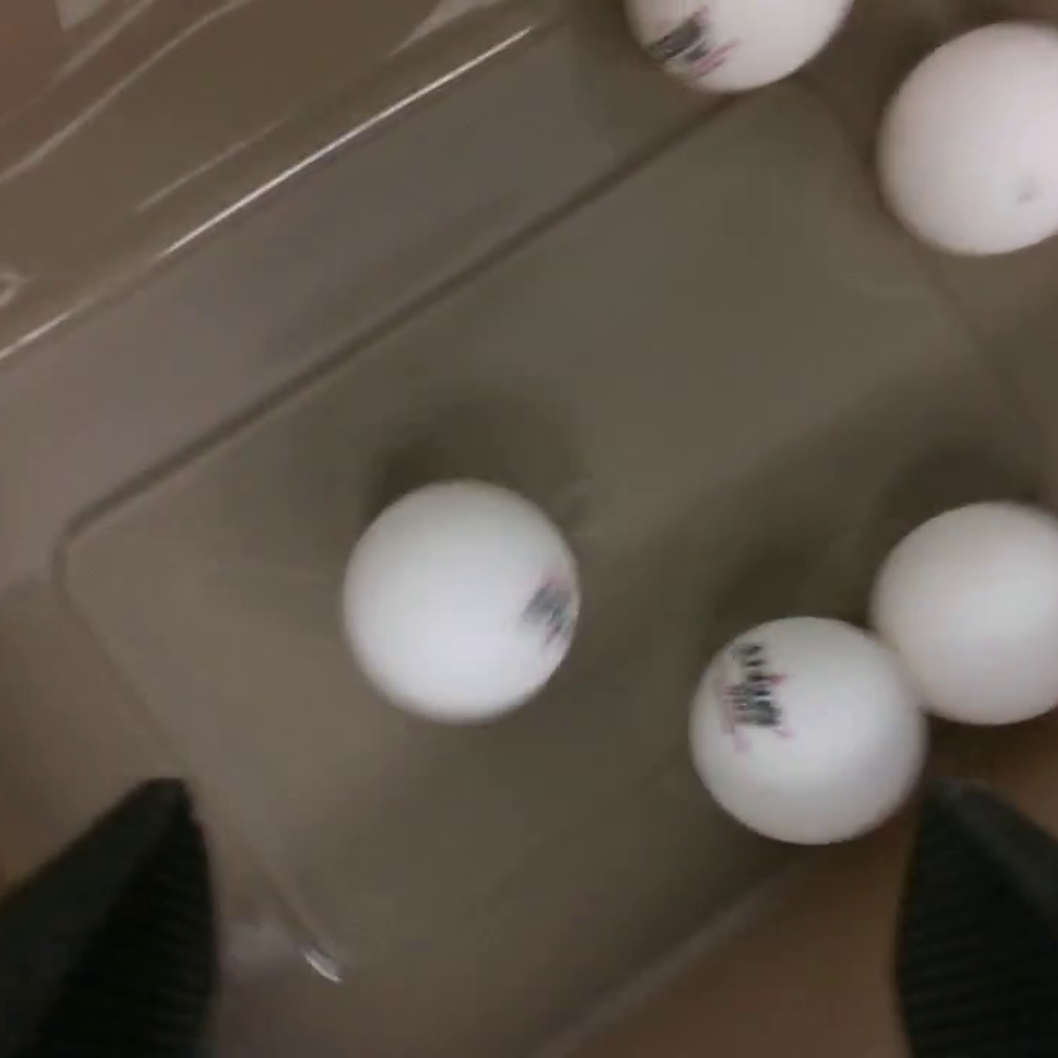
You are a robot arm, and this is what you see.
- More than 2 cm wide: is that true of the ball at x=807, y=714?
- yes
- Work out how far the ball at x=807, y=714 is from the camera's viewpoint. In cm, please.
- 24 cm
